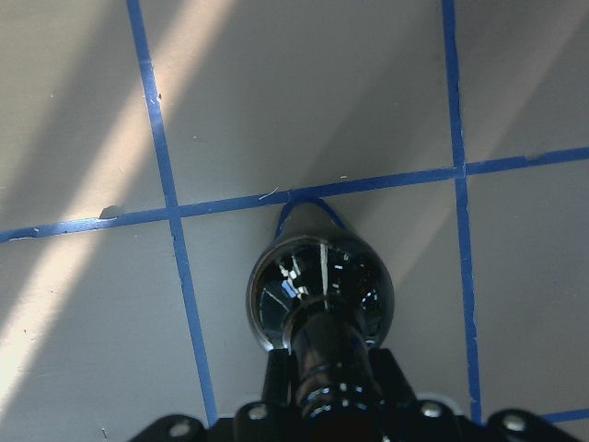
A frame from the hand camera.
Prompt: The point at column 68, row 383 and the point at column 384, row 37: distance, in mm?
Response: Around 405 millimetres, point to point.

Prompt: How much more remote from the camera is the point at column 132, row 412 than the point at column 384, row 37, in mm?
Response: My estimate is 56 millimetres.

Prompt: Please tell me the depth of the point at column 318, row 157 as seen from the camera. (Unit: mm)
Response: It's 350 millimetres away.

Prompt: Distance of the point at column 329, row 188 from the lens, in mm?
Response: The camera is 355 millimetres from the point at column 329, row 188.

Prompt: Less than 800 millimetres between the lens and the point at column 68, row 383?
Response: Yes.

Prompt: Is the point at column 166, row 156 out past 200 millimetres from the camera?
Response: Yes.

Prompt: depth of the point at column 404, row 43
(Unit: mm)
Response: I'd estimate 335 millimetres.

